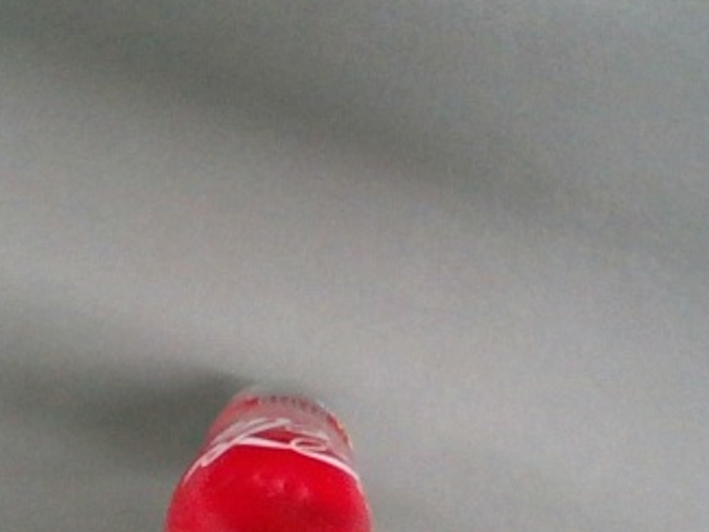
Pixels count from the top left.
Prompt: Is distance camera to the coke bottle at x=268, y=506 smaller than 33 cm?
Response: yes

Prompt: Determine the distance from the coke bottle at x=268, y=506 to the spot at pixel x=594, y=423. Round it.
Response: 28 cm

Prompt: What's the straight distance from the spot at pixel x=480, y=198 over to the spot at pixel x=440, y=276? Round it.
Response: 4 cm

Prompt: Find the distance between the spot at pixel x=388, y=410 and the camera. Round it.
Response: 41 cm

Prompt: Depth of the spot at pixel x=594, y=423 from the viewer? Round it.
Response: 42 cm

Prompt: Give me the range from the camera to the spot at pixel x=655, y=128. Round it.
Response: 42 cm

